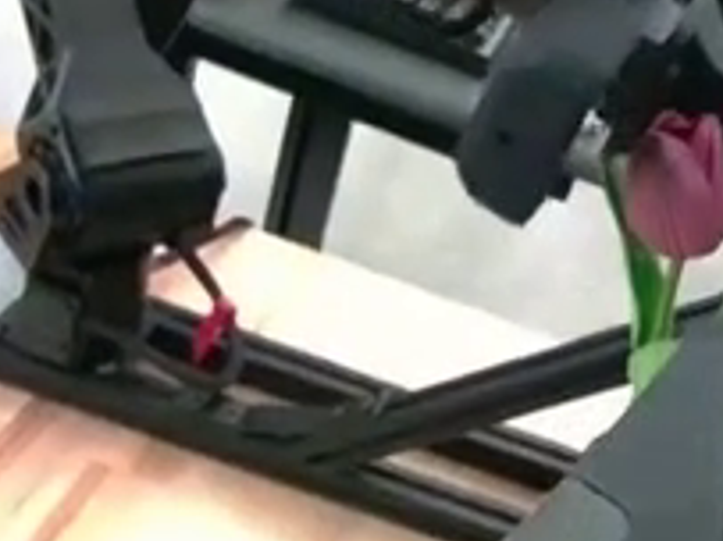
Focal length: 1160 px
How far off is the spot at (101, 62) from the spot at (33, 133) in cm? Somewhere around 4.3cm.
Which is farther away in this picture, the spot at (457, 104) or the spot at (479, 517)? The spot at (457, 104).
What is the direct line distance between the spot at (479, 517) and the spot at (706, 80) in cm? roughly 33.5cm
Estimate the distance from the camera to the spot at (1, 425). Answer in cm. It's 61.9cm away.
From the spot at (1, 425), how far is the spot at (457, 104) in cm? Approximately 37.7cm.
Please report the distance between the lens and the spot at (33, 133). Answer in cm. I'd estimate 56.5cm.
Need depth of the spot at (706, 80) from the camera. Answer in cm. Roughly 32.5cm.
